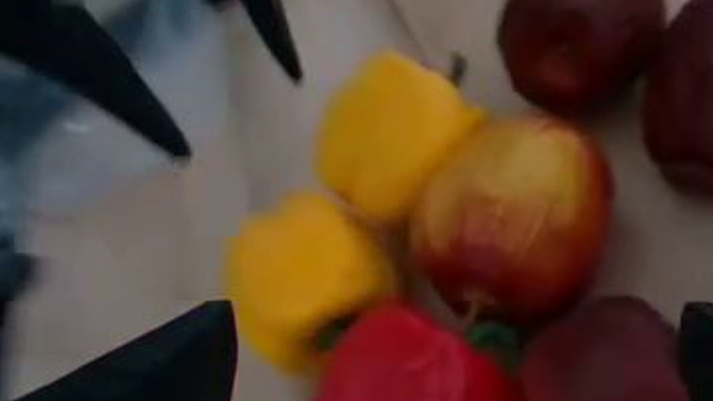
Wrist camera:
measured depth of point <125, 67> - 237 mm.
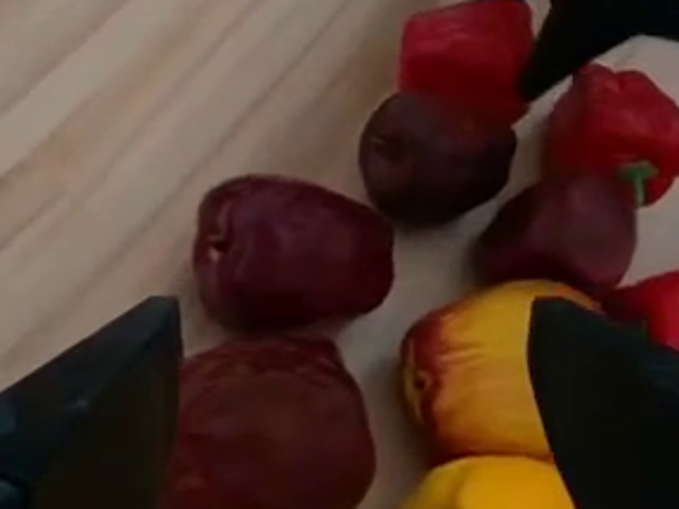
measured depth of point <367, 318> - 361 mm.
